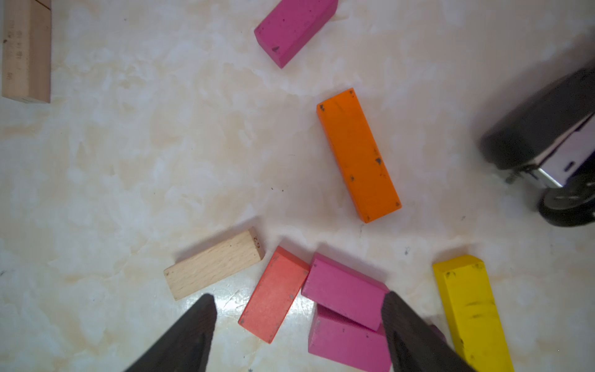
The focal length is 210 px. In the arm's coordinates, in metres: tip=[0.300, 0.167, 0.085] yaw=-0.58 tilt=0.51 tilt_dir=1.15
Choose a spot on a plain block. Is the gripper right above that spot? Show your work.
Plain block: at (337, 287)
Going straight down, the gripper lands at: (303, 259)
Error right in the picture ≈ 0.025 m
Error up in the picture ≈ -0.017 m
Picture right, in the arm's axes = (cos(yaw), sin(yaw)) = (cos(-0.58), sin(-0.58)) = (0.836, -0.548)
Picture up, in the arm's axes = (-sin(yaw), cos(yaw)) = (0.548, 0.836)
Move = error right * picture right + error up * picture up = 0.025 * (0.836, -0.548) + (-0.017) * (0.548, 0.836) = (0.012, -0.028) m
Goal = tip + move = (0.300, 0.167) + (0.012, -0.028) = (0.312, 0.139) m
Length of the move = sqrt(0.012^2 + (-0.028)^2) = 0.030 m
Lined up (within 0.02 m)? 0.030 >= 0.02, so no
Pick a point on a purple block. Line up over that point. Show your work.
Purple block: at (341, 341)
Going straight down, the gripper lands at: (303, 259)
Error right in the picture ≈ 0.028 m
Error up in the picture ≈ -0.054 m
Picture right, in the arm's axes = (cos(yaw), sin(yaw)) = (cos(-0.58), sin(-0.58)) = (0.836, -0.548)
Picture up, in the arm's axes = (-sin(yaw), cos(yaw)) = (0.548, 0.836)
Move = error right * picture right + error up * picture up = 0.028 * (0.836, -0.548) + (-0.054) * (0.548, 0.836) = (-0.006, -0.060) m
Goal = tip + move = (0.300, 0.167) + (-0.006, -0.060) = (0.294, 0.107) m
Length of the move = sqrt((-0.006)^2 + (-0.060)^2) = 0.060 m
Lined up already (within 0.02 m)? 0.060 >= 0.02, so no
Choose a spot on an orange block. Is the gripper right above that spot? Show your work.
Orange block: at (360, 161)
Going straight down, the gripper lands at: (303, 259)
Error right in the picture ≈ 0.041 m
Error up in the picture ≈ 0.070 m
Picture right, in the arm's axes = (cos(yaw), sin(yaw)) = (cos(-0.58), sin(-0.58)) = (0.836, -0.548)
Picture up, in the arm's axes = (-sin(yaw), cos(yaw)) = (0.548, 0.836)
Move = error right * picture right + error up * picture up = 0.041 * (0.836, -0.548) + 0.070 * (0.548, 0.836) = (0.073, 0.036) m
Goal = tip + move = (0.300, 0.167) + (0.073, 0.036) = (0.373, 0.203) m
Length of the move = sqrt(0.073^2 + 0.036^2) = 0.081 m
Lined up (within 0.02 m)? 0.081 >= 0.02, so no
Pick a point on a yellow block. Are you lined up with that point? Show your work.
Yellow block: at (461, 275)
Going straight down, the gripper lands at: (303, 259)
Error right in the picture ≈ 0.112 m
Error up in the picture ≈ -0.005 m
Picture right, in the arm's axes = (cos(yaw), sin(yaw)) = (cos(-0.58), sin(-0.58)) = (0.836, -0.548)
Picture up, in the arm's axes = (-sin(yaw), cos(yaw)) = (0.548, 0.836)
Move = error right * picture right + error up * picture up = 0.112 * (0.836, -0.548) + (-0.005) * (0.548, 0.836) = (0.091, -0.066) m
Goal = tip + move = (0.300, 0.167) + (0.091, -0.066) = (0.391, 0.101) m
Length of the move = sqrt(0.091^2 + (-0.066)^2) = 0.112 m
Lined up (within 0.02 m)? 0.112 >= 0.02, so no
